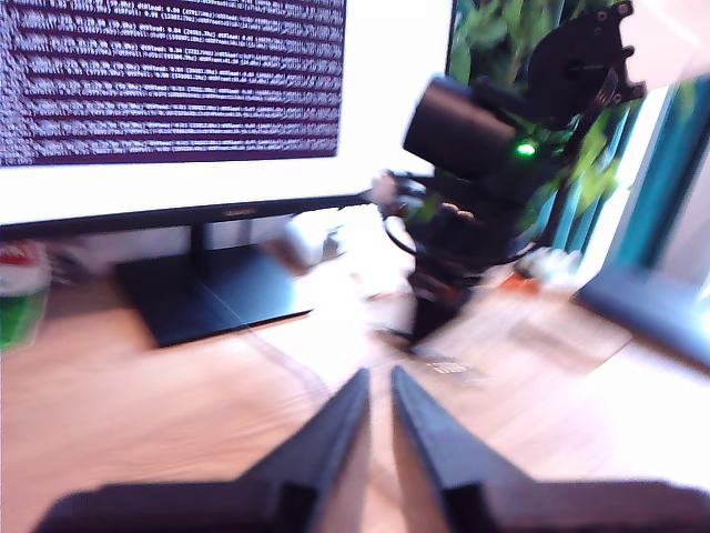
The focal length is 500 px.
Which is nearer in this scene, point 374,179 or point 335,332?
point 374,179

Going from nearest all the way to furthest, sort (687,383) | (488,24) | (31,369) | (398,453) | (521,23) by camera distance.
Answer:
(398,453) → (31,369) → (687,383) → (488,24) → (521,23)

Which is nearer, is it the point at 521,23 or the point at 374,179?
the point at 374,179

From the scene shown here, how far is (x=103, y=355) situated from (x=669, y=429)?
1.748ft

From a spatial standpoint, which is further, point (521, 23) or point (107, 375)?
point (521, 23)

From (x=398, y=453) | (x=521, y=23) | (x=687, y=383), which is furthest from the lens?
(x=521, y=23)

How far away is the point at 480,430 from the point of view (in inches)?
17.39

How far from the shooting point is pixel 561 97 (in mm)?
336

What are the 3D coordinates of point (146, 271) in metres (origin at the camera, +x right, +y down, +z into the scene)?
(-0.260, -0.006, 0.594)

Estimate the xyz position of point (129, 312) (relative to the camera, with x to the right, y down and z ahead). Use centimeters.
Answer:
(-25.0, 3.8, 52.9)

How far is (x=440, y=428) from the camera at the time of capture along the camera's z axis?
96 mm

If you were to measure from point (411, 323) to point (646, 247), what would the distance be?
1.912 meters

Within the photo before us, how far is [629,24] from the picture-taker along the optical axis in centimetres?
31.9

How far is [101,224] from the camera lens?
17.11 inches

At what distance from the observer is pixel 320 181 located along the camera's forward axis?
0.552 m

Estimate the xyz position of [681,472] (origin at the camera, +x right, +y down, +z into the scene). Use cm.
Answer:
(26.8, 16.7, 43.0)

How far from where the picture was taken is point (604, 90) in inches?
12.87

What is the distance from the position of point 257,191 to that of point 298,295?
0.465ft

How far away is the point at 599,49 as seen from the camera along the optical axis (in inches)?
12.61

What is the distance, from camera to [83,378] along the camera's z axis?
1.418ft

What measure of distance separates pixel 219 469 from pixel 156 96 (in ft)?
1.006

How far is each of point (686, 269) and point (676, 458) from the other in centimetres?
185.6

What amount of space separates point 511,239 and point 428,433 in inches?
12.54
